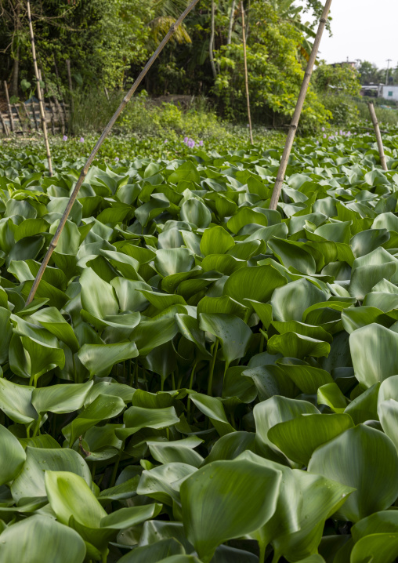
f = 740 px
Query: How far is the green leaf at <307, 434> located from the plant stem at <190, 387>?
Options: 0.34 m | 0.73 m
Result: 0.34 m
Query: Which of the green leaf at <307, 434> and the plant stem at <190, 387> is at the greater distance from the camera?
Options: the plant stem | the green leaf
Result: the plant stem
